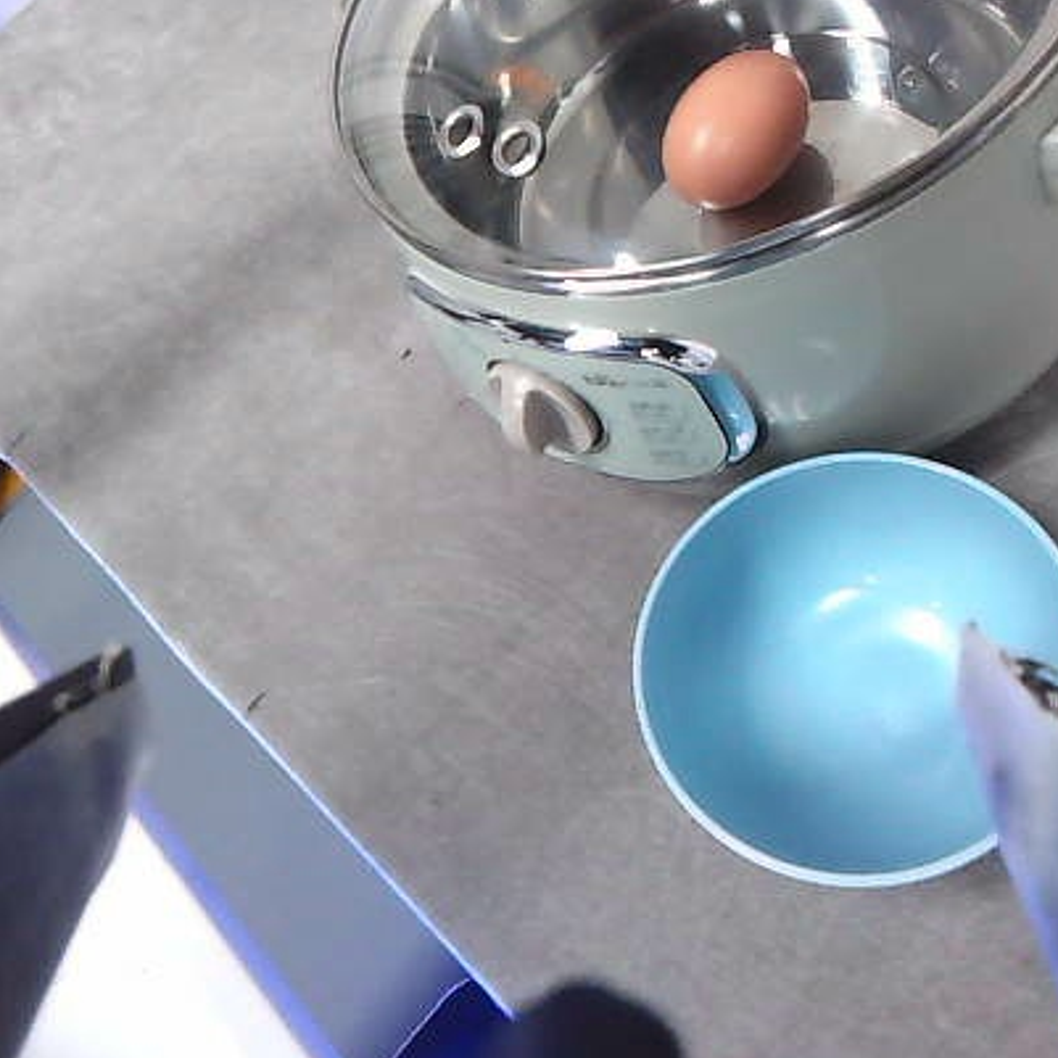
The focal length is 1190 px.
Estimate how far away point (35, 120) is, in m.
0.72
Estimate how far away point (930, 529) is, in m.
0.35
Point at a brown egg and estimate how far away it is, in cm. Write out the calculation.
Location: (734, 135)
Opposite edges: (676, 190), (799, 67)
Size in pixels = sqrt((799 - 676)^2 + (190 - 67)^2) = 174 px
True size: about 5.6 cm
Distance = focal length * true size / size in pixels = 1190 * 5.6 / 174 = 38.3 cm
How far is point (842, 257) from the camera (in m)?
0.29
